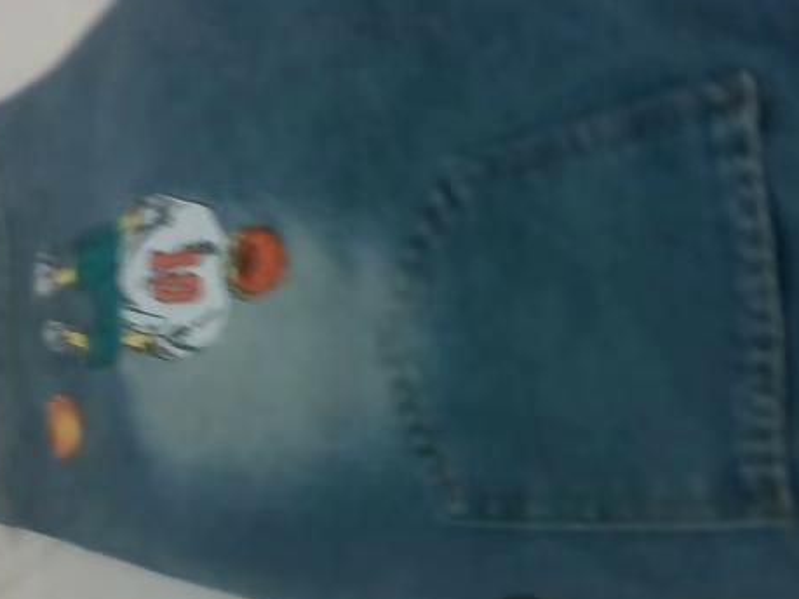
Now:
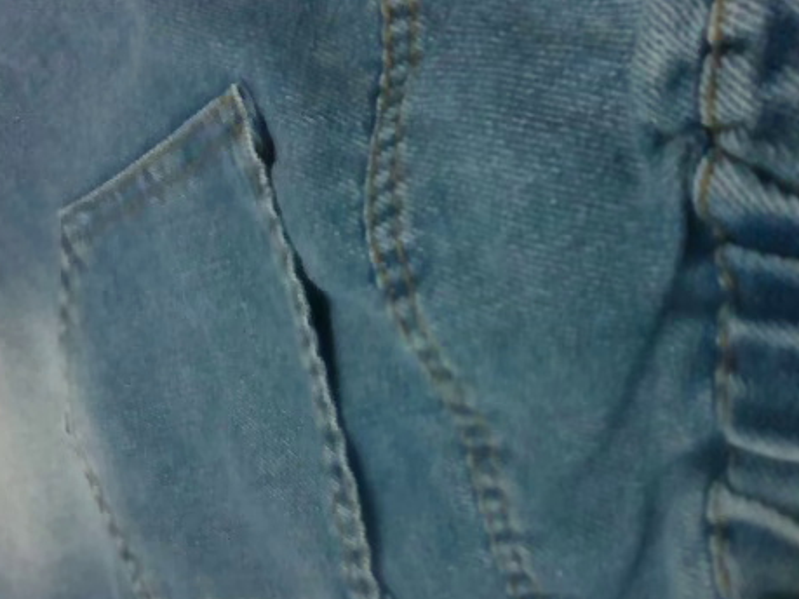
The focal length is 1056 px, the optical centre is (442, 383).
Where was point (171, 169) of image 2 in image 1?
[607, 134]
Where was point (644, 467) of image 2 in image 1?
out of view
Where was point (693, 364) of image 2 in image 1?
out of view
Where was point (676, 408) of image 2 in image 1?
out of view
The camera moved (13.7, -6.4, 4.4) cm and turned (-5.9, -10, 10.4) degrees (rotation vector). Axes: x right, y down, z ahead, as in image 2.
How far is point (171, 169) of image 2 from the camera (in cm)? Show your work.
Same point in image 1: (607, 134)
Lens distortion: small
Without the rotation = (607, 134) rotated by (5.9, 10, -10.4) degrees = (748, -42)
Shift in x = 748 - 171 = 577 px
Pixels from centre = 748 - 442 = 306 px
Depth = (focal length · move right - pixels from centre · move ahead) / shift = (1056 · 13.7 - 306 · 4.4) / 577 = (14467.2 - 1346.4) / 577 = 13120.8 / 577 = 22.7 cm
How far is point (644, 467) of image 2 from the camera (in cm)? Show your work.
Same point in image 1: out of view, so can't triangulate
Depth by eye ≈ 16.3 cm
